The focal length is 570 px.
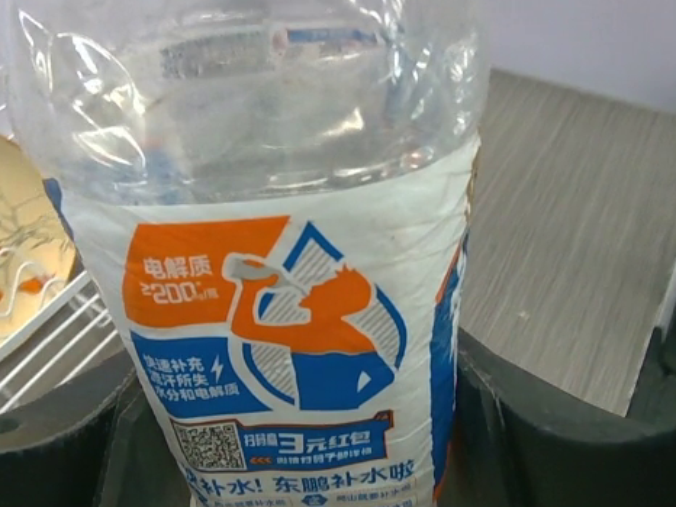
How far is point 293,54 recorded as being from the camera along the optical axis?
75 millimetres

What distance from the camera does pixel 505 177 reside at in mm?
604

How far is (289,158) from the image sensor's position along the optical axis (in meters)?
0.069

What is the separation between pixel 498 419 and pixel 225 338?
0.133 feet

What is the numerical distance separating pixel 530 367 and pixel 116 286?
432 mm

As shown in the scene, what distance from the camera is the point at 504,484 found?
0.074 m

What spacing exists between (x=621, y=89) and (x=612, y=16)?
9.3 centimetres

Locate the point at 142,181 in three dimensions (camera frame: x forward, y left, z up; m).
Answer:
(0.068, 0.024, 0.009)

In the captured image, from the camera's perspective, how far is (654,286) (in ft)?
1.649

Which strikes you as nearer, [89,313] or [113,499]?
[113,499]

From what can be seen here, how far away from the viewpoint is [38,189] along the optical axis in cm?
45.9

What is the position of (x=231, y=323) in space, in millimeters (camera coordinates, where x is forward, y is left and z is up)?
(77, 14, -9)

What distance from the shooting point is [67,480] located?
6.5cm

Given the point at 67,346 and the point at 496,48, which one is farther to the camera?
the point at 496,48

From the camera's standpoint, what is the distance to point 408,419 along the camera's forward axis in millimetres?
89

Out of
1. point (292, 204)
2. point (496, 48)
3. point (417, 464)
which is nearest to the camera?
point (292, 204)

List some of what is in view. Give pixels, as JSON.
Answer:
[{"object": "clear water bottle", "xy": [282, 238]}]
